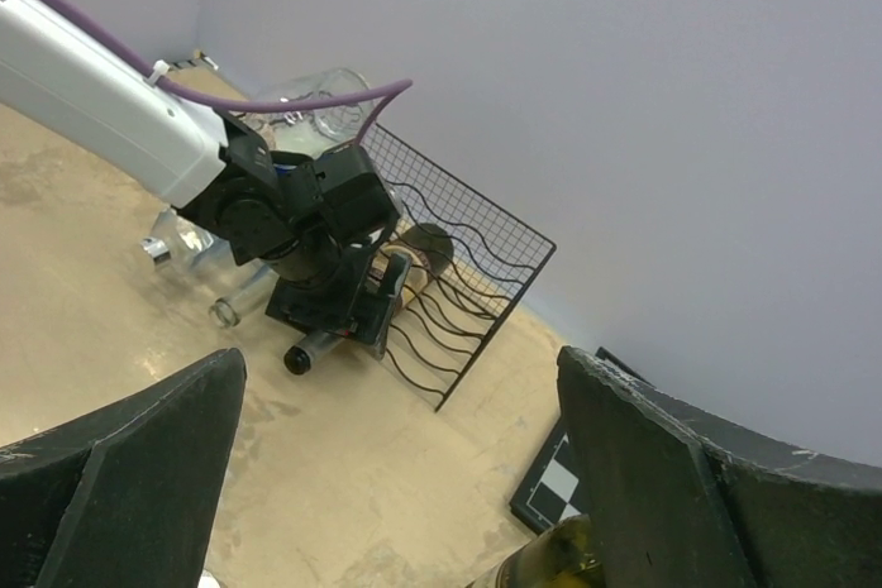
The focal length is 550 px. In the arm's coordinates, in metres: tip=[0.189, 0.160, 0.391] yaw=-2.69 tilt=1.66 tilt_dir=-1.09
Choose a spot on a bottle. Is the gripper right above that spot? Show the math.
Bottle: at (556, 563)
Spot straight below the gripper: below the picture
Gap right in the picture: about 0.171 m
Gap up in the picture: about 0.053 m
Picture right, in the arm's axes = (cos(yaw), sin(yaw)) = (cos(-2.69), sin(-2.69)) = (-0.900, -0.436)
Picture up, in the arm's axes = (-sin(yaw), cos(yaw)) = (0.436, -0.900)
Move = gap right * picture right + gap up * picture up = 0.171 * (-0.900, -0.436) + 0.053 * (0.436, -0.900) = (-0.131, -0.122) m
New position = tip + move = (0.189, 0.160) + (-0.131, -0.122) = (0.058, 0.038) m
Length of the move = sqrt((-0.131)^2 + (-0.122)^2) = 0.179 m
Lined up (within 0.02 m)? 0.179 >= 0.02, so no
